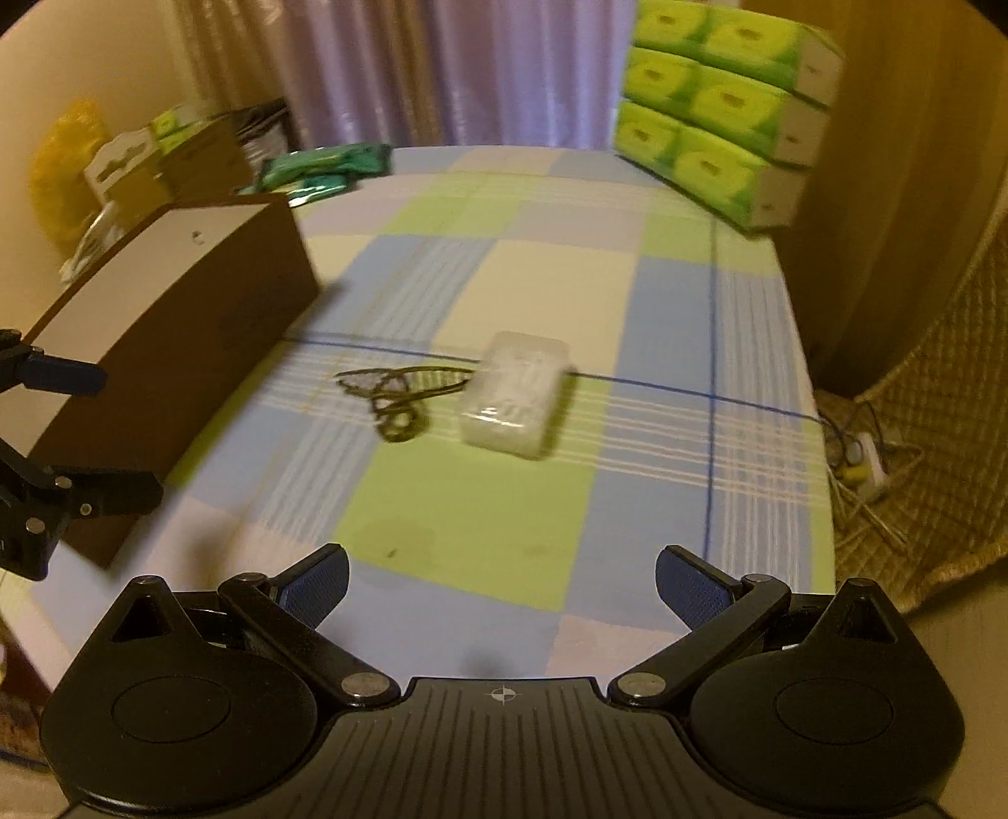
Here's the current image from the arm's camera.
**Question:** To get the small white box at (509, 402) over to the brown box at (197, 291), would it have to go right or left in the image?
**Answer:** left

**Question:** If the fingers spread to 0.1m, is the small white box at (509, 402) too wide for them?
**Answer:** no

